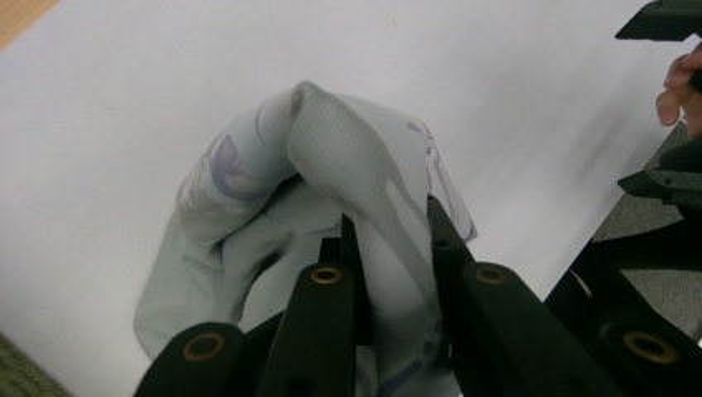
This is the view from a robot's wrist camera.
1. Point (601, 293) or point (313, 114): which one is nearer the camera?
point (313, 114)
2. In this image, which is closer: point (312, 134) or point (530, 47)?
point (312, 134)
3. Which is closer to where the photo was taken from, point (191, 257) or point (598, 76)?
point (191, 257)
4. So how far is point (598, 76) from point (601, 293)? (Unit: m)
0.272 meters
5. What's the depth of point (540, 316) in this frame? (Unit: m)
0.061 meters
6. Let me check the distance from point (312, 134) to point (530, 47). (Unit: m)
0.357 meters
